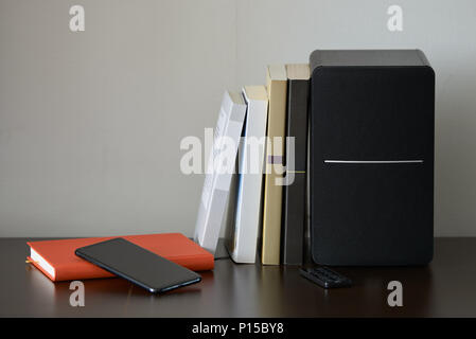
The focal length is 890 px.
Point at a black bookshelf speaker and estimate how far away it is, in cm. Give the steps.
Location: (372, 158)
Edge pixels: (370, 50), (372, 264)
Size in pixels = √((372 - 370)² + (264 - 50)²) = 214 px
Actual size ≈ 24.7 cm
Depth = focal length × actual size / size in pixels = 890 × 24.7 / 214 = 102.7 cm
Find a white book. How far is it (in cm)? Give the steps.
Location: (249, 179)
Edge pixels: (241, 262), (258, 86)
Size in pixels = √((258 - 241)² + (262 - 86)²) = 177 px
Actual size ≈ 20.8 cm
Depth = focal length × actual size / size in pixels = 890 × 20.8 / 177 = 104.6 cm
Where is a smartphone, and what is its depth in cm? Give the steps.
Location: (138, 265)
Edge pixels: (76, 249), (197, 282)
Size in pixels = √((197 - 76)² + (282 - 249)²) = 125 px
Actual size ≈ 13.7 cm
Depth = focal length × actual size / size in pixels = 890 × 13.7 / 125 = 97.5 cm
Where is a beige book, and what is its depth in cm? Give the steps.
Location: (274, 164)
Edge pixels: (269, 264), (278, 65)
Size in pixels = √((278 - 269)² + (264 - 65)²) = 199 px
Actual size ≈ 23.4 cm
Depth = focal length × actual size / size in pixels = 890 × 23.4 / 199 = 104.7 cm
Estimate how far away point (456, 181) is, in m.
1.26
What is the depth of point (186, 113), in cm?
123.4
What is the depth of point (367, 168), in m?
1.03
